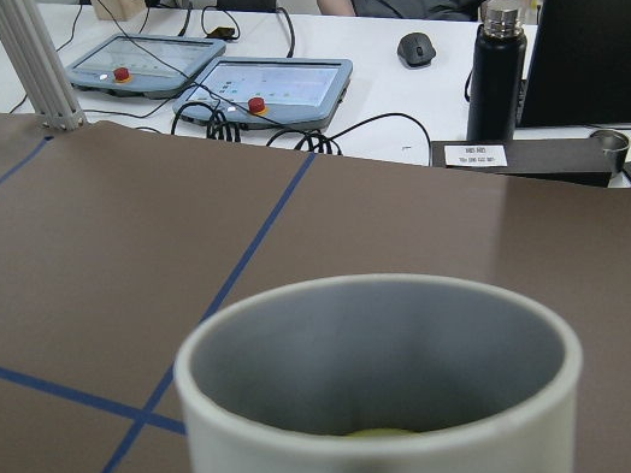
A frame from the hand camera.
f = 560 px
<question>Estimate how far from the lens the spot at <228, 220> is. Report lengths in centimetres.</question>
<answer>The camera is 65.5 centimetres from the spot at <228, 220>.</answer>
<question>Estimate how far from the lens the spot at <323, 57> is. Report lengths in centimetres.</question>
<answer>The camera is 117.7 centimetres from the spot at <323, 57>.</answer>
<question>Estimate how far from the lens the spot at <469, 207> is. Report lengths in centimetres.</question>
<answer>The camera is 62.5 centimetres from the spot at <469, 207>.</answer>
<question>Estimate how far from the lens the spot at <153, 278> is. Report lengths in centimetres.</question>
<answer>The camera is 59.8 centimetres from the spot at <153, 278>.</answer>
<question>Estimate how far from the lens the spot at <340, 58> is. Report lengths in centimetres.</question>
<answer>The camera is 117.0 centimetres from the spot at <340, 58>.</answer>
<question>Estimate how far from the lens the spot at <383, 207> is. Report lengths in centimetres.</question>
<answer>The camera is 64.2 centimetres from the spot at <383, 207>.</answer>
